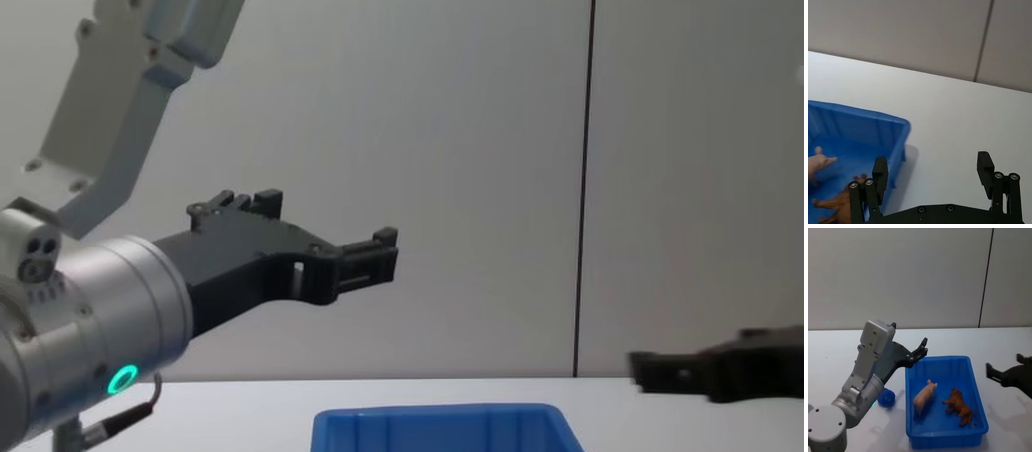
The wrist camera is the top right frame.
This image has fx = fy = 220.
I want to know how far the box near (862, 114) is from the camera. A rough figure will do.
Around 32 cm

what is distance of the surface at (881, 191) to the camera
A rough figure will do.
Around 15 cm

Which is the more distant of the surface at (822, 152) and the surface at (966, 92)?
The surface at (966, 92)

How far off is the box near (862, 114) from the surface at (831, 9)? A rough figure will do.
Around 32 cm

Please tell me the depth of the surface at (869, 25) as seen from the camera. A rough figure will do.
Around 50 cm

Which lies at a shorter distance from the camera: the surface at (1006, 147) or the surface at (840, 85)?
The surface at (1006, 147)

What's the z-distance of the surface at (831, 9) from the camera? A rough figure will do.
Around 50 cm

